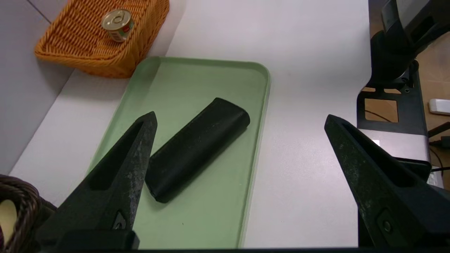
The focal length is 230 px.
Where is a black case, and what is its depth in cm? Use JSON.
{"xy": [205, 136], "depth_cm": 33.2}
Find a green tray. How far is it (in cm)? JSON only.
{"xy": [175, 85], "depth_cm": 43.4}
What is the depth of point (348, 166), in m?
0.10
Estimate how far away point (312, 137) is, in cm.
34.6
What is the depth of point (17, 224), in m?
0.26
